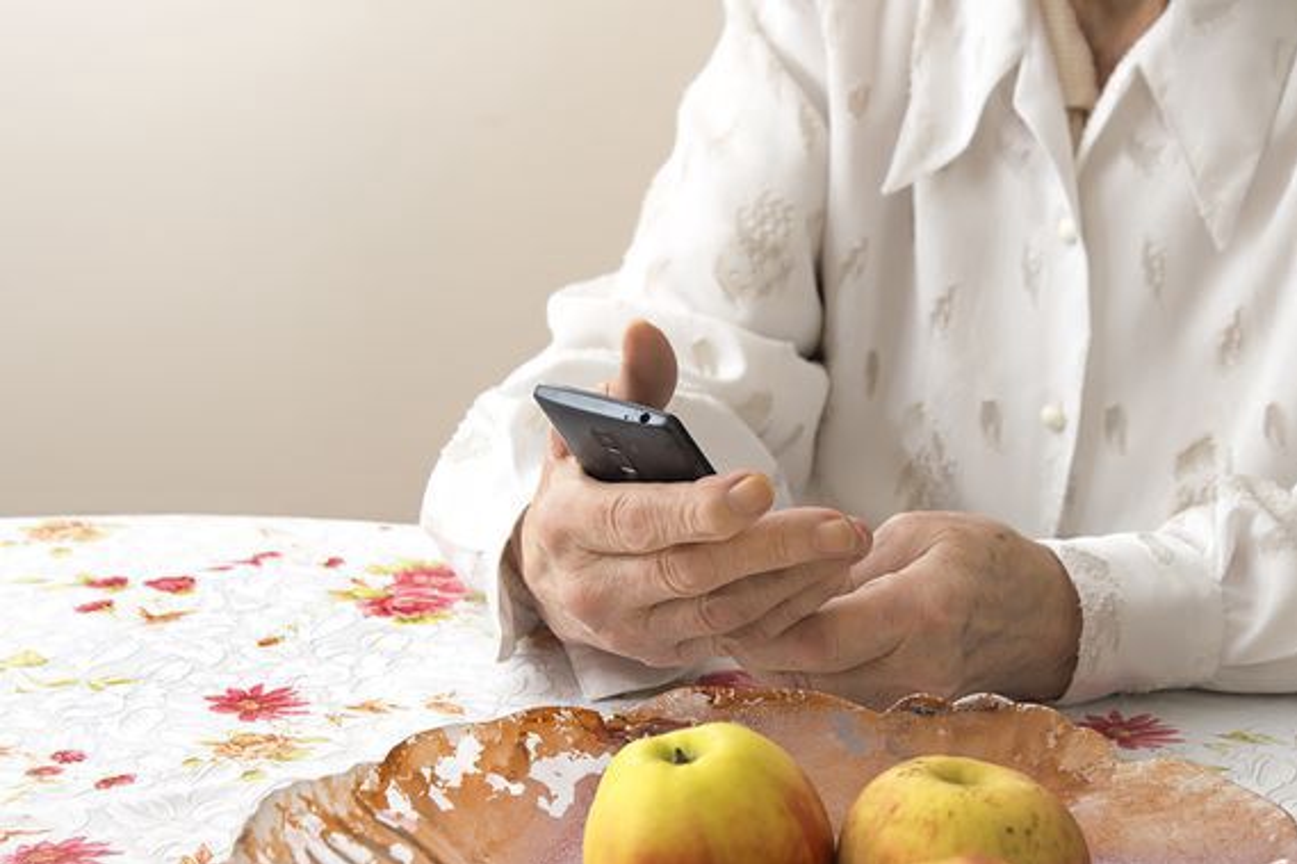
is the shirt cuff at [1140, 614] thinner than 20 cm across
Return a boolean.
true
